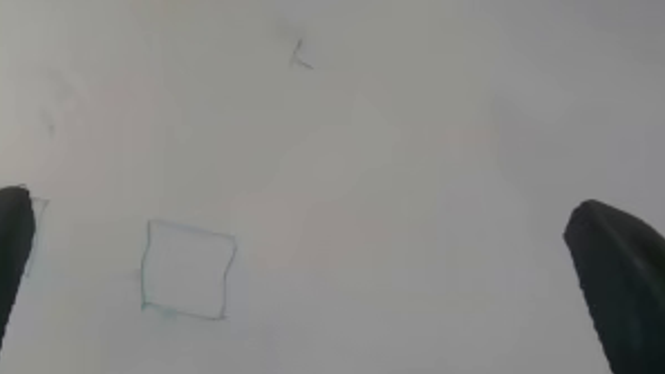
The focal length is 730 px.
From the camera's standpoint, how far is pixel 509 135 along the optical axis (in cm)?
43.4

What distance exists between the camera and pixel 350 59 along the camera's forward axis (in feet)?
1.408

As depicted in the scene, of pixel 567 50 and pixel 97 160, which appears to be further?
pixel 567 50

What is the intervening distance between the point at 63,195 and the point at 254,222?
10.9 cm

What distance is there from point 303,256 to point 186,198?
73mm

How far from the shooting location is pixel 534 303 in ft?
1.380

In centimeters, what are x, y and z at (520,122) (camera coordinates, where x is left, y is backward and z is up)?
(-10.6, -43.6, 3.6)

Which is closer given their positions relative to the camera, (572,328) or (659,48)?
(572,328)

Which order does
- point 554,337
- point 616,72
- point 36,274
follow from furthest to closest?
point 616,72, point 554,337, point 36,274

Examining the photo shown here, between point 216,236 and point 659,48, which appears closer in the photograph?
point 216,236

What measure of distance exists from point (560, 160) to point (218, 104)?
19.8 cm

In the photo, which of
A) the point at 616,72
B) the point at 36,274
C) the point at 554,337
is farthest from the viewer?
the point at 616,72

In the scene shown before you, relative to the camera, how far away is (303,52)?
0.426 meters

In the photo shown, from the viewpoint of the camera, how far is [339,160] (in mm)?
420

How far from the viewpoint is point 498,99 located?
0.436 metres

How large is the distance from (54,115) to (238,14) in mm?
120

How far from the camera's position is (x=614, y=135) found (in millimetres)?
441

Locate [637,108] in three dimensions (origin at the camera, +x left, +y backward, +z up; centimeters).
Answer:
(-17.2, -44.5, 4.4)

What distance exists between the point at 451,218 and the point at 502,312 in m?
0.060

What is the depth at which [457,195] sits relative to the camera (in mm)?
425

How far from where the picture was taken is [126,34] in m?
0.415

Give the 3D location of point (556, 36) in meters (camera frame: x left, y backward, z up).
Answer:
(-0.127, -0.446, 0.085)

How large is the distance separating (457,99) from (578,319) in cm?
14.1
